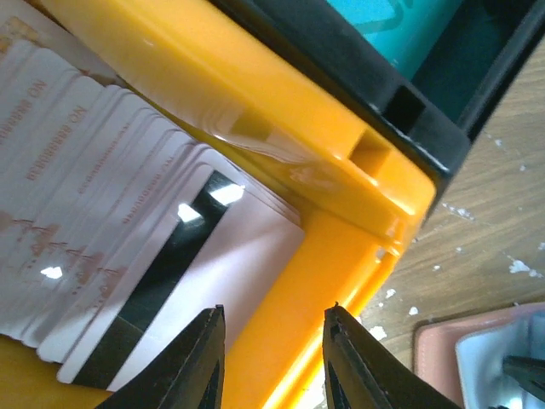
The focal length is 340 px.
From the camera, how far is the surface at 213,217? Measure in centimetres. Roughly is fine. approximately 12cm
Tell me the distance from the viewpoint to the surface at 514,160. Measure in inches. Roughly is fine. approximately 7in
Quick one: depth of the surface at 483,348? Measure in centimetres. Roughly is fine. approximately 17cm
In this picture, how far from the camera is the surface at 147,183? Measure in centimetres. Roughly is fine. approximately 11cm
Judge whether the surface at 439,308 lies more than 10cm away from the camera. yes
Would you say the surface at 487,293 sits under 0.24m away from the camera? yes
